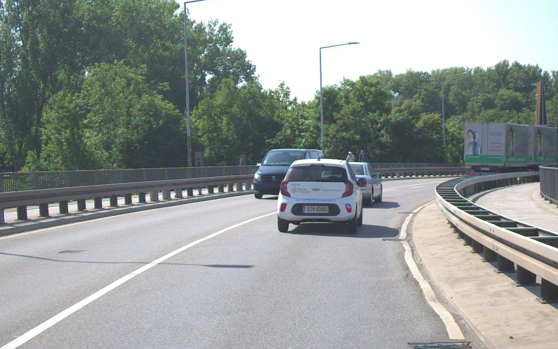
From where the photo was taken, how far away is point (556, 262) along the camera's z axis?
27.9 ft

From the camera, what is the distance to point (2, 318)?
9.38m

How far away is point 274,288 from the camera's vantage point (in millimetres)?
11645

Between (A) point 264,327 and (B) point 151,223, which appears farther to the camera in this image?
(B) point 151,223

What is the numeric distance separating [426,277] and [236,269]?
2574 millimetres

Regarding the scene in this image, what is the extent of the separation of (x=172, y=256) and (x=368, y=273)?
10.6ft

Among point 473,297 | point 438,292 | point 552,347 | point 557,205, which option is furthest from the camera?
point 557,205

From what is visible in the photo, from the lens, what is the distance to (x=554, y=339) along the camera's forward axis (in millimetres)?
7811

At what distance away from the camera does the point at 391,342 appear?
8.38m

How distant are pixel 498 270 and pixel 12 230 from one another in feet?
33.7

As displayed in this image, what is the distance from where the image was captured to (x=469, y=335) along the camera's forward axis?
28.1ft

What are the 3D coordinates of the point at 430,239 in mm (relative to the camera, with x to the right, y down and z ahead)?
(2672, 1140, 17862)

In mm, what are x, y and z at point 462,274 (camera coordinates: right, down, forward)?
(2278, 1227, 12591)

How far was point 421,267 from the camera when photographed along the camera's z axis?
13.9 metres

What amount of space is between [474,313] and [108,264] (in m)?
6.40

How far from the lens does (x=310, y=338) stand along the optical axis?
8426 millimetres

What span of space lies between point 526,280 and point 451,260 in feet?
10.7

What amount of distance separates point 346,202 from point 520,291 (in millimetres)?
9160

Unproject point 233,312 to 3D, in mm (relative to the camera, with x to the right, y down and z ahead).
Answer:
(-444, 1336, 9868)

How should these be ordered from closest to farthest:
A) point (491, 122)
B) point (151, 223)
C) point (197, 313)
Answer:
1. point (197, 313)
2. point (151, 223)
3. point (491, 122)

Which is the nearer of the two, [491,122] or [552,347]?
[552,347]

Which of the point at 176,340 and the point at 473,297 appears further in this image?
the point at 473,297

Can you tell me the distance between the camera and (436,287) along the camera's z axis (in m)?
11.6
